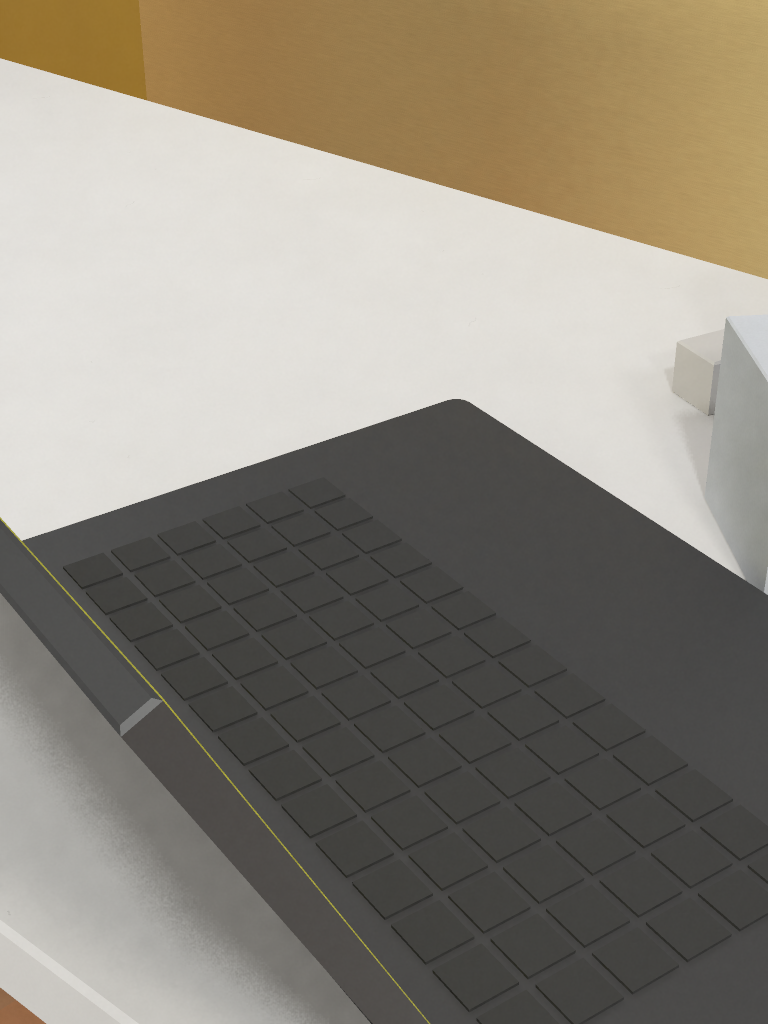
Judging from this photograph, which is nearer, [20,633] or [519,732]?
[519,732]

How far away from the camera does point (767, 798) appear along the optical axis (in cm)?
47.3

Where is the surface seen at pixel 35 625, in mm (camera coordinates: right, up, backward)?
(-55, -18, -255)

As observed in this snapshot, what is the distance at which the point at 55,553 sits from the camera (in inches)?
23.08

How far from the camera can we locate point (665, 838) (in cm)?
45.9

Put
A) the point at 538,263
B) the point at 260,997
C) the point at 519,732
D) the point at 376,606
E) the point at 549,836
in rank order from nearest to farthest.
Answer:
the point at 260,997 < the point at 549,836 < the point at 519,732 < the point at 376,606 < the point at 538,263

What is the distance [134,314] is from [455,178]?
2.106 ft

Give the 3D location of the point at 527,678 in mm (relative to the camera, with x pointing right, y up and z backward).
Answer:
(47, -54, -521)

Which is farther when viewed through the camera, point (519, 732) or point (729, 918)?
point (519, 732)

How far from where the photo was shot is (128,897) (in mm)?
457

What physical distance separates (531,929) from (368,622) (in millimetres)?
147

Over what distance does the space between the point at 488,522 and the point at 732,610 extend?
0.099m

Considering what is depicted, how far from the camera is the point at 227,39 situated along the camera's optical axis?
148.3 cm

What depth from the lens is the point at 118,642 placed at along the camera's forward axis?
1.772 ft

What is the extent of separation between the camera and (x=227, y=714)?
506 mm

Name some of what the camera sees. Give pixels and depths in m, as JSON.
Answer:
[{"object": "laptop", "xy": [443, 719], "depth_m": 0.503}]

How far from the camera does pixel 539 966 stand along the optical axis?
0.418 metres

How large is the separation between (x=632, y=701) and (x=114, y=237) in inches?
18.69
